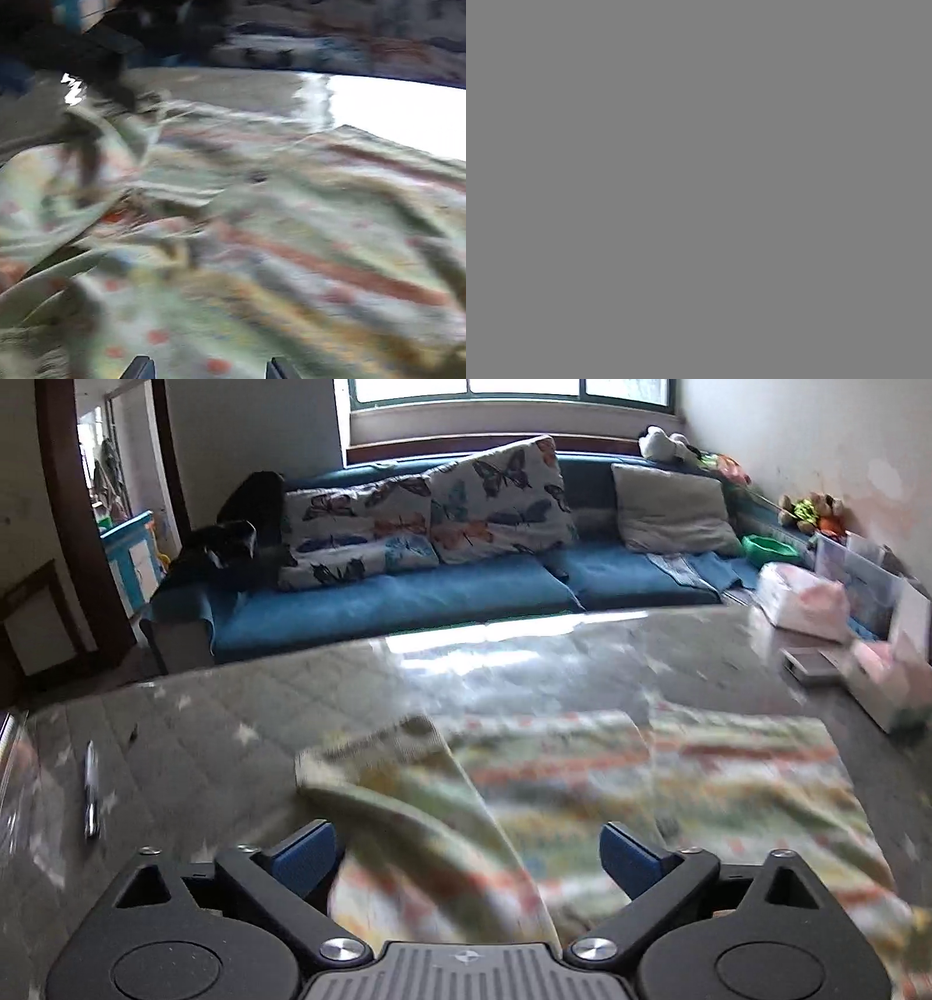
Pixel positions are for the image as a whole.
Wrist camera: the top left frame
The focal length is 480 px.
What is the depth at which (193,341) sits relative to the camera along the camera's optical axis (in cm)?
19.5

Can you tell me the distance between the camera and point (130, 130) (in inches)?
16.07

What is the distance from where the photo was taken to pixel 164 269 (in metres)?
0.239

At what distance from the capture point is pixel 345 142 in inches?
14.52

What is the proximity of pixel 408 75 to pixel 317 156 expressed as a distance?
1.458 m

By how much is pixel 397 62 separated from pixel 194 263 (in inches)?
64.10

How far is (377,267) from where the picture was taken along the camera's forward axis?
0.231 m

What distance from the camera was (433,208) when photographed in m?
0.281

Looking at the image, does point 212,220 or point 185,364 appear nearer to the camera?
point 185,364

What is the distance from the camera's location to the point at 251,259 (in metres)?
0.244

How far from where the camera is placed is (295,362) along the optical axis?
180 millimetres

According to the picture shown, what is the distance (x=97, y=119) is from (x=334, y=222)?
25.1 cm

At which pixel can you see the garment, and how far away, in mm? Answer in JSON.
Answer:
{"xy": [272, 244], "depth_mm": 254}

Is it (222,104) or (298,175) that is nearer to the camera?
(298,175)

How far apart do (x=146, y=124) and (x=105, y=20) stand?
1.303 metres

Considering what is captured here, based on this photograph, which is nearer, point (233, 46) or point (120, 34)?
point (120, 34)

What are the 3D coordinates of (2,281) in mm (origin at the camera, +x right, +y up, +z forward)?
(-122, -46, 229)

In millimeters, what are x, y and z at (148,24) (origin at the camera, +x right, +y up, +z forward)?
(-272, 556, 1509)
